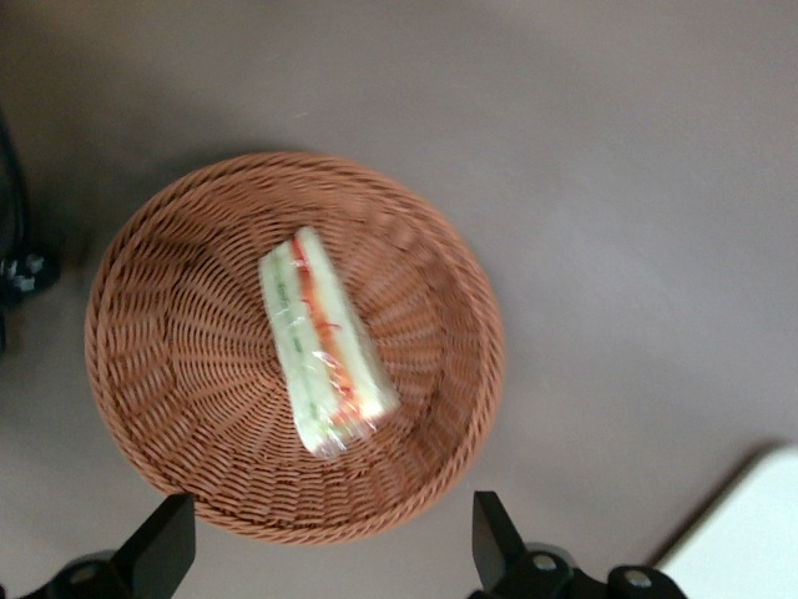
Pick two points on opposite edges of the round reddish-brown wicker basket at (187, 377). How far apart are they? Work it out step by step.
True size ≈ 28.5 cm
Opposite edges: (120, 232), (469, 462)
Apparent size = √((469 - 120)² + (462 - 232)²) = 418 px
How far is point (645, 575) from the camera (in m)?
0.10
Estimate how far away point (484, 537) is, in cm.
12.7
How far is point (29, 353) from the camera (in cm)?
38.5
